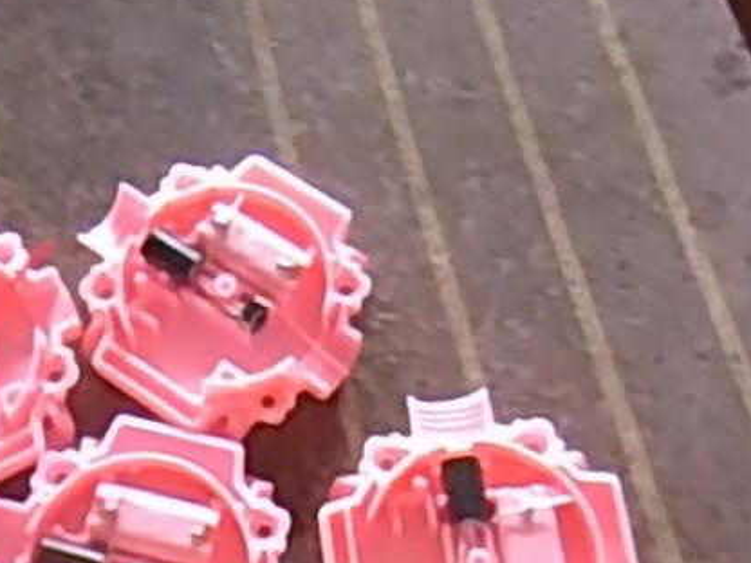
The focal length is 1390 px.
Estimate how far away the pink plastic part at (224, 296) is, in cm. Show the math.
Edges: (79, 293), (370, 293)
Physical size ≈ 5.6 cm
Size in pixels = 370 − 79 = 291 px
Distance = focal length × physical size ÷ size in pixels = 1390 × 5.6 ÷ 291 = 26.7 cm
